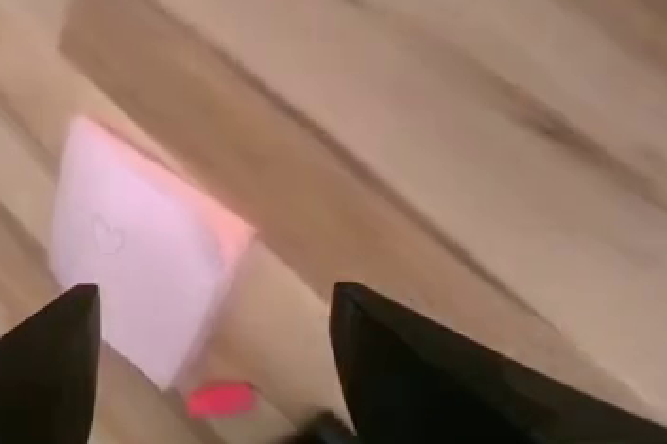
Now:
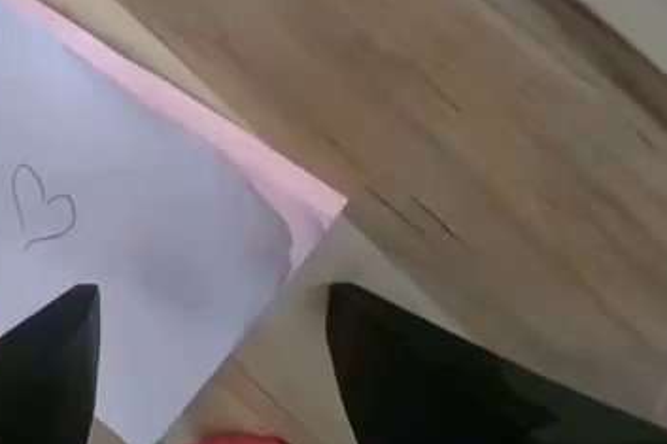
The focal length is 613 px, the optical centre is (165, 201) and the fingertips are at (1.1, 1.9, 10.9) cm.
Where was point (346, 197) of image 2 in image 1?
[257, 228]
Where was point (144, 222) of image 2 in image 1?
[158, 242]
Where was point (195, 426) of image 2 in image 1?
[197, 376]
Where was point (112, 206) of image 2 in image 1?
[142, 236]
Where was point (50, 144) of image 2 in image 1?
[111, 205]
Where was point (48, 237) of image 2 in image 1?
[108, 253]
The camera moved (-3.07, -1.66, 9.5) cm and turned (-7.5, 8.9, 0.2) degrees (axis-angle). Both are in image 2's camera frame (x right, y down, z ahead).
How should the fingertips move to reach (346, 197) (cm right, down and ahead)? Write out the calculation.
Same point in image 1: (257, 228)
Lens distortion: small
Without the rotation = (257, 228) rotated by (7.5, -8.9, -0.2) degrees = (161, 147)
Shift in x = 161 - 346 = -185 px
Pixels from centre = 161 - 165 = -4 px
Depth = (focal length * move right - pixels from centre * move ahead) / shift = (613 * (-3.07) - (-4) * 9.5) / (-185) = (-1881.91 - (-38)) / (-185) = -1843.91 / (-185) = 10.0 cm
Right of the camera = (x - centre x) * depth / focal length = (346 - 165) * 10.0 / 613 = 3.0 cm
Down from the camera = (y - centre y) * depth / focal length = (197 - 201) * 10.0 / 613 = -0.1 cm
Offset = (right, down, depth) - fingertips = (3.0, -0.1, 10.0) - (1.1, 1.9, 10.9) = (1.9, -2.0, -0.9) cm
Would closing now pinch that exact spot? no
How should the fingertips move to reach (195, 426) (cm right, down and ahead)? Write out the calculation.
Same point in image 1: (197, 376)
Lens distortion: small
Without the rotation = (197, 376) rotated by (7.5, -8.9, -0.2) degrees = (102, 292)
Shift in y = 292 - 426 = -134 px
Pixels from centre = 292 - 201 = 91 px
Depth = (focal length * move down - pixels from centre * move ahead) / shift = (613 * (-1.66) - 91 * 9.5) / (-134) = (-1017.58 - 864.5) / (-134) = -1882.08 / (-134) = 14.0 cm
Right of the camera = (x - centre x) * depth / focal length = (195 - 165) * 14.0 / 613 = 0.7 cm
Down from the camera = (y - centre y) * depth / focal length = (426 - 201) * 14.0 / 613 = 5.1 cm
Offset = (right, down, depth) - fingertips = (0.7, 5.1, 14.0) - (1.1, 1.9, 10.9) = (-0.4, 3.2, 3.1) cm
Would closing now pinch that exact spot? no
